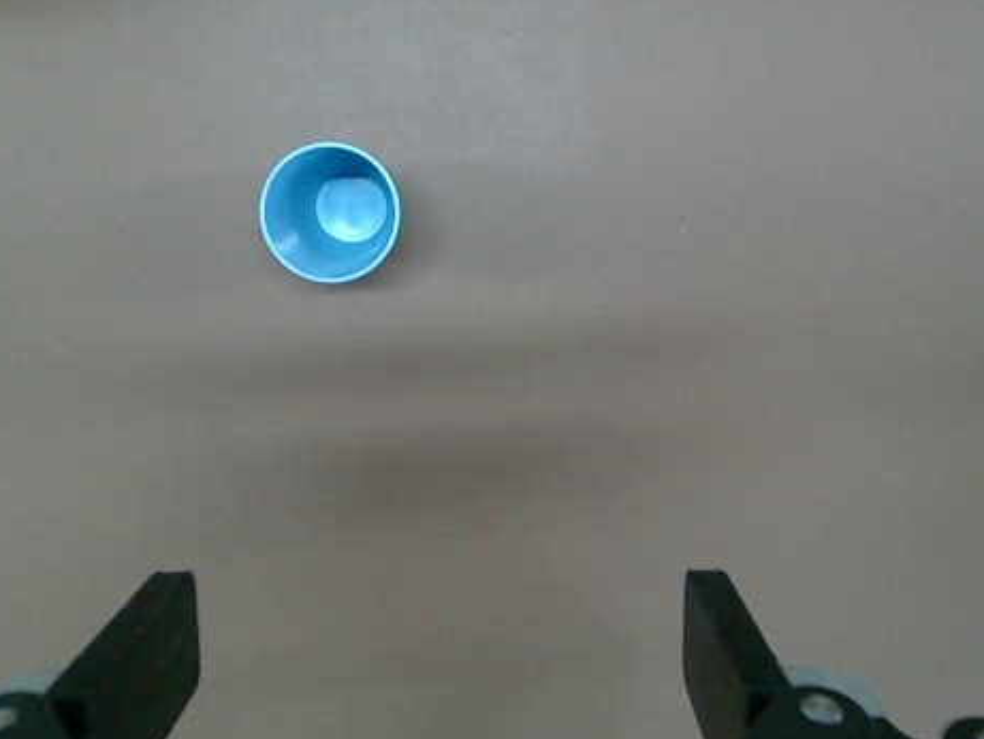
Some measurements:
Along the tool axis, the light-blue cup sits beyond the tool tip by 39.8 cm.
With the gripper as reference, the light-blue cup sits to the left.
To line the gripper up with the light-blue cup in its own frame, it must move 8.0 cm up.
